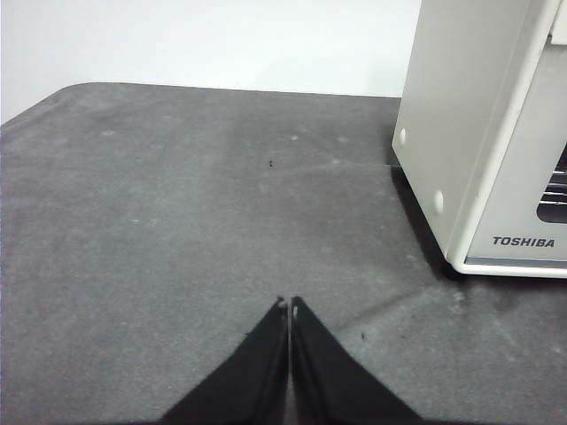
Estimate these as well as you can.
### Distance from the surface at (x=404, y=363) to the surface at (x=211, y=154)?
32.5 centimetres.

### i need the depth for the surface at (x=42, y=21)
62.9 centimetres.

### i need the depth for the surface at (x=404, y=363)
24.5 centimetres.

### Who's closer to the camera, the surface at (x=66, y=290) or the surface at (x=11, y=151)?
The surface at (x=66, y=290).

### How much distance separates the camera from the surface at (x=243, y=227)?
35.7 centimetres.

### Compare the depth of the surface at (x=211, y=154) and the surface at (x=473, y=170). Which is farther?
The surface at (x=211, y=154).

